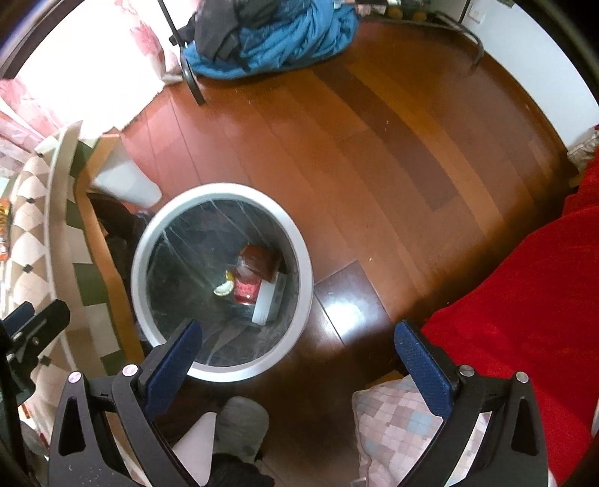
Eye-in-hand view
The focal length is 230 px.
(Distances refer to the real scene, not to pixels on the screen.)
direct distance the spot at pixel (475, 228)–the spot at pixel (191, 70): 0.972 m
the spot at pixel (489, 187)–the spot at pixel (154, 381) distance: 0.805 m
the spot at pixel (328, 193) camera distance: 0.533 m
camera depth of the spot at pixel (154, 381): 0.060 m
